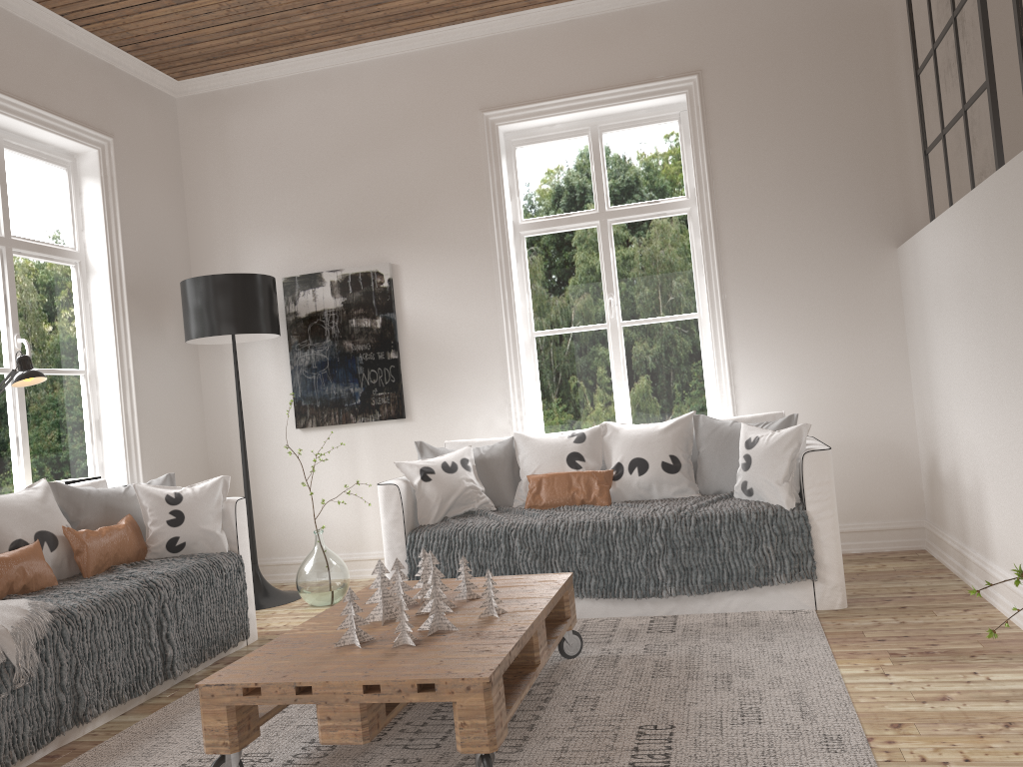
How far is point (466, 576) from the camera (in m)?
2.909
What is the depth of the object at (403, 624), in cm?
245.3
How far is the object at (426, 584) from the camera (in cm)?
281.3
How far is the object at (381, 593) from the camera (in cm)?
276.0
